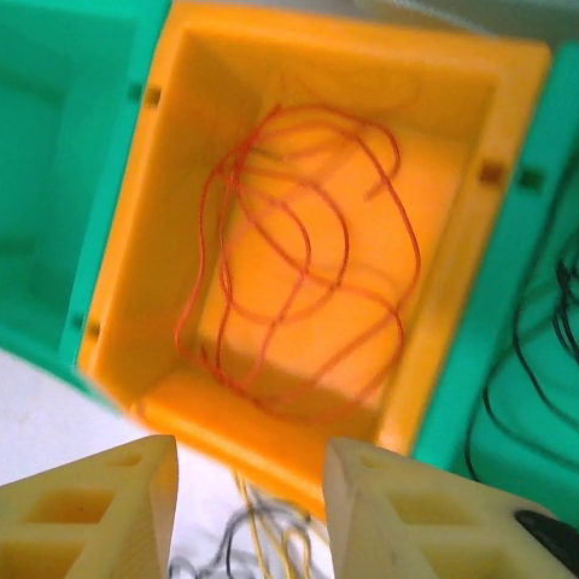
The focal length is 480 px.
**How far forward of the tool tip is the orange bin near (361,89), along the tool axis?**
4.5in

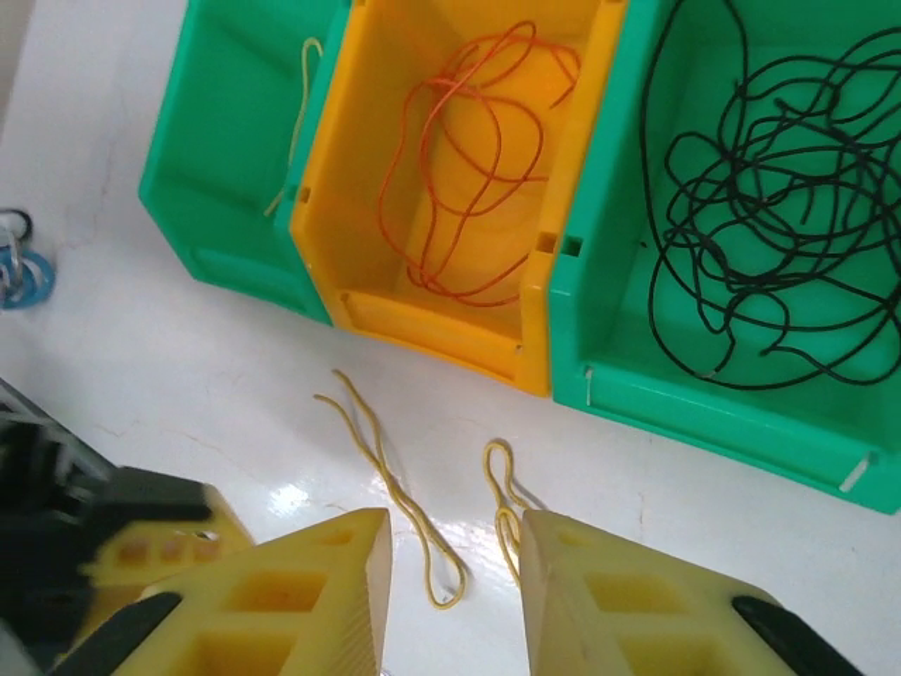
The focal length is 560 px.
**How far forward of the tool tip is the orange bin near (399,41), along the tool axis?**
8.7in

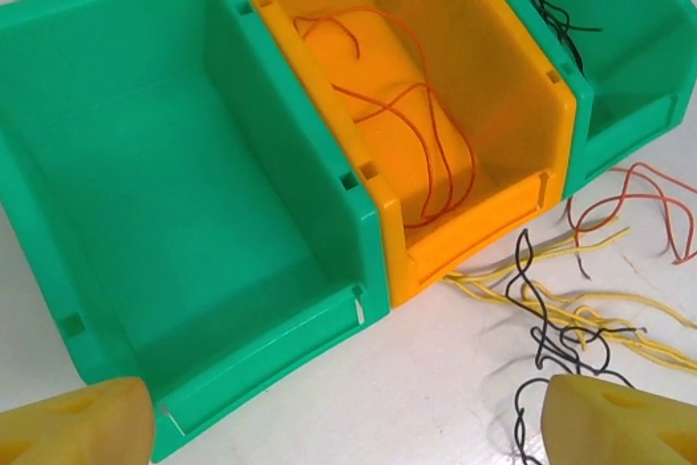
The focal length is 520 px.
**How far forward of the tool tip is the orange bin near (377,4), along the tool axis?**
11.3in

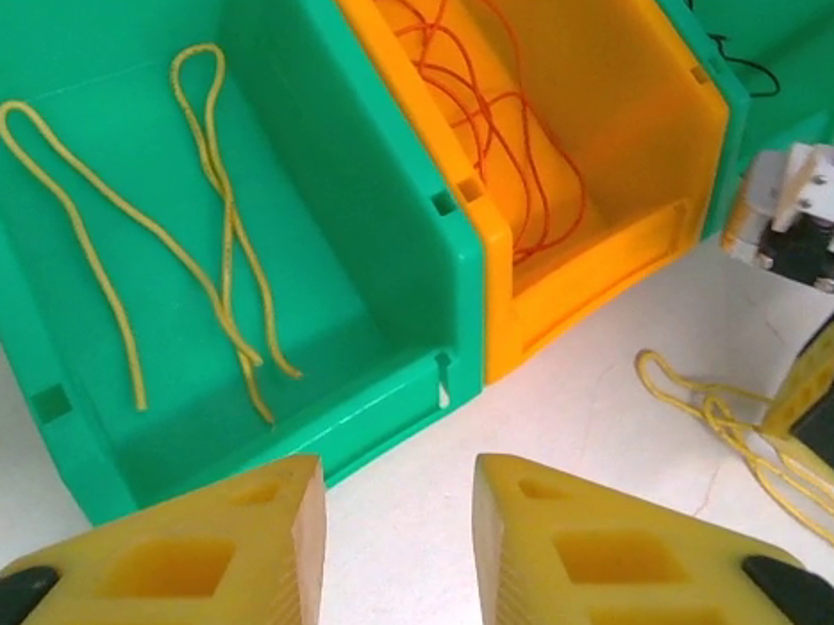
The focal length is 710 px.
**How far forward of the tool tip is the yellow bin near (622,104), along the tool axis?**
8.1in

